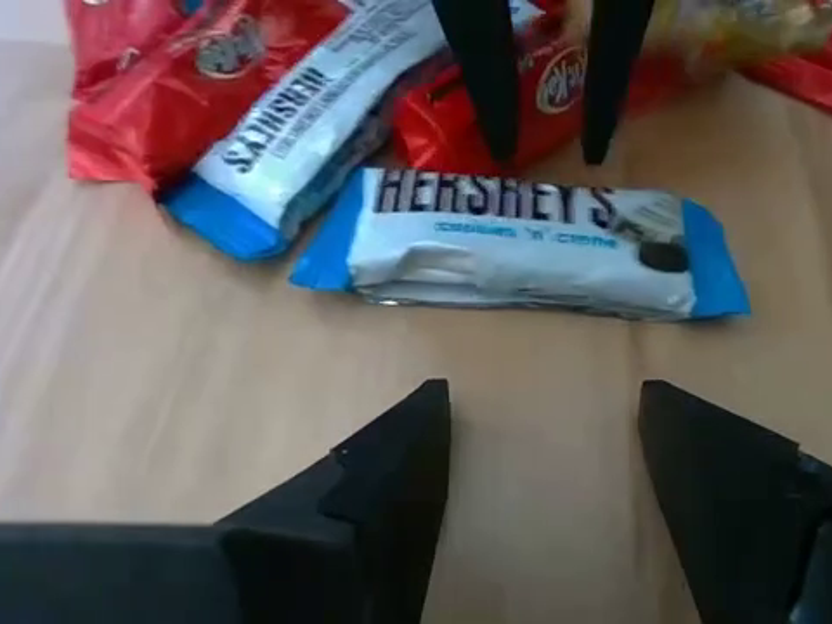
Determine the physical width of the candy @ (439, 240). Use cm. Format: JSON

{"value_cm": 2.6}

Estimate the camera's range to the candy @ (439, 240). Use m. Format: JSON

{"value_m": 0.111}

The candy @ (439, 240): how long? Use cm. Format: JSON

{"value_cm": 8.7}

